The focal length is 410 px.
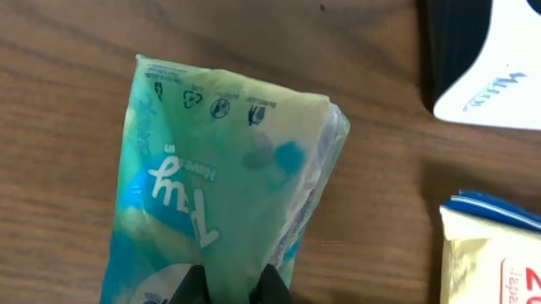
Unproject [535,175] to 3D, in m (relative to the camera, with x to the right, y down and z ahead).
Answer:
(0.137, 0.012, 0.228)

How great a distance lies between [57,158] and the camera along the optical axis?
6.89 inches

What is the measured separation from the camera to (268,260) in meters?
0.087

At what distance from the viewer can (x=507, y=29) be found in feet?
0.562

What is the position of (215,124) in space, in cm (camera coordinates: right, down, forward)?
(-1.3, -0.7, 9.6)

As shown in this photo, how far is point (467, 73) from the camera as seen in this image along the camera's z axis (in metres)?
0.187

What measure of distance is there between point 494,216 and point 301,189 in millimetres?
128

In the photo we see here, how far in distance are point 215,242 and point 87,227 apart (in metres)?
0.107

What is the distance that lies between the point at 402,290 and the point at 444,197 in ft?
0.168

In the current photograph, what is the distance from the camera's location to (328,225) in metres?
0.196

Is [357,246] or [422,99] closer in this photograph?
[357,246]

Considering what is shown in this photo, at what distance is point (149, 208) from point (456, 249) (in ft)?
0.453

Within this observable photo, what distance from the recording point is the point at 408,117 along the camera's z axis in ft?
0.724

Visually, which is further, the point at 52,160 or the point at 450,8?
the point at 450,8

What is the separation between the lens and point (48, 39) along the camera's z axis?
18.8 centimetres

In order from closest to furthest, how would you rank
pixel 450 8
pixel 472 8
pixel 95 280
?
pixel 95 280
pixel 472 8
pixel 450 8

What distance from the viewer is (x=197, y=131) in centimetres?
9.7

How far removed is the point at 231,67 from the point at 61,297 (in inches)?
5.13

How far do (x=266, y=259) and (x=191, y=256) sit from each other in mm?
19

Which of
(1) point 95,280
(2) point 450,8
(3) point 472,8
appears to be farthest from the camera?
(2) point 450,8

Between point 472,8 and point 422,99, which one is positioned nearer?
point 472,8

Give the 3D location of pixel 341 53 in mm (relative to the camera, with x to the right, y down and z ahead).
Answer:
(37, -52, 222)

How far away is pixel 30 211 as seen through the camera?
0.548ft
